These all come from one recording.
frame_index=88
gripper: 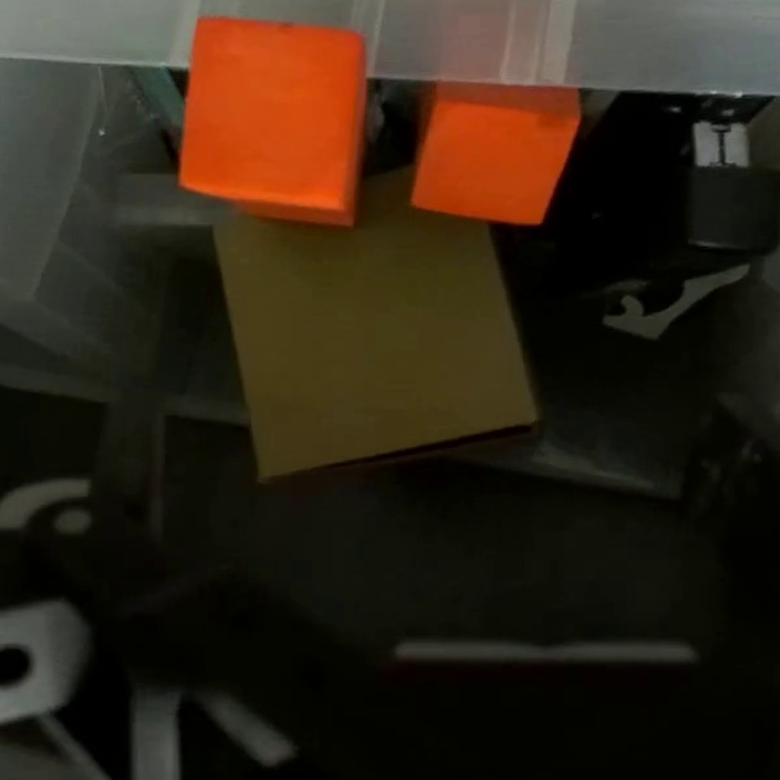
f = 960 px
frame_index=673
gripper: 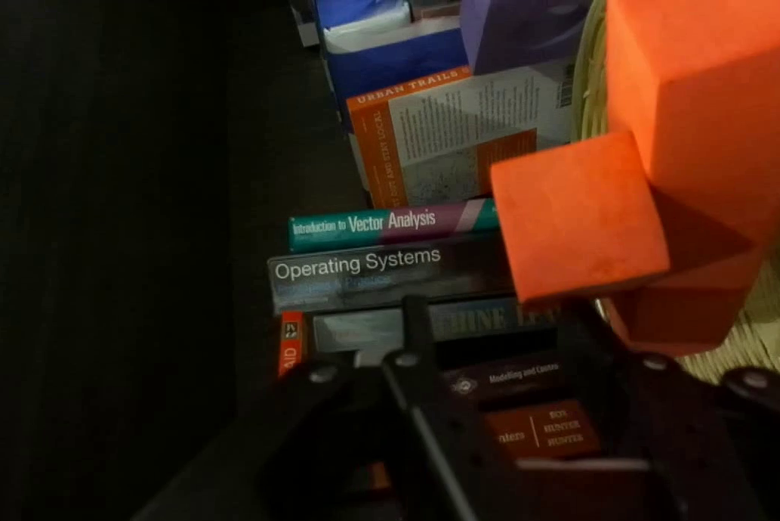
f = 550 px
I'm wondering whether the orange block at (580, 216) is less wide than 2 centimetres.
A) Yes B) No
B)
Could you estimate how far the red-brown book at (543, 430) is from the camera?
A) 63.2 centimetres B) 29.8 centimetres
B)
